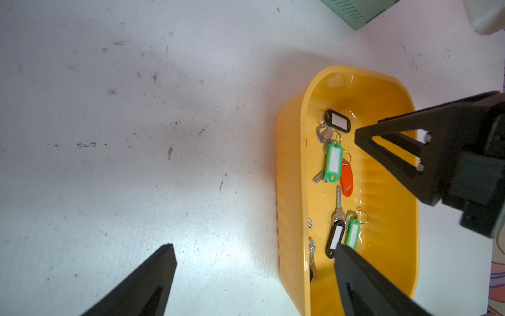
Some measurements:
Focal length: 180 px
Is the green-tagged key located at (334, 149) most distant from the right or left edge of the photo?
Answer: left
To drag the black-tagged key located at (337, 231) toward the middle of the image, which side of it do you hold, right or left?
Answer: left
If the left and right halves of the photo were swapped, would the part of the yellow storage box located at (365, 94) end up in the left half?
Answer: yes
If you crop this photo from the top edge downward, is the black-tagged key located at (337, 231) the last of the two to be cut away, compared with the red tag located at (346, 178)?
Answer: yes
